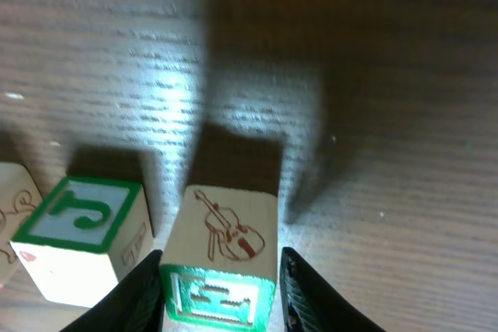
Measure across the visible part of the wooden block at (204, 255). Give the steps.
True size: about 2.9 cm
Edges: (165, 250), (276, 265)
Size in the image = sqrt((276 - 165)^2 + (265 - 250)^2) = 112 px
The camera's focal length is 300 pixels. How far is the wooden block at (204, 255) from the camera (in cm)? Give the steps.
Distance = focal length * true size / size in the image = 300 * 2.9 / 112 = 7.8 cm
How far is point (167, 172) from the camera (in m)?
0.10
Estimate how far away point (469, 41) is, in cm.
6.2
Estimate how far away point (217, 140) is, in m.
0.09
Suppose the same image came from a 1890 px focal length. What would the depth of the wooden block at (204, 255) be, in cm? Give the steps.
Distance = focal length * true size / size in the image = 1890 * 2.9 / 112 = 48.9 cm
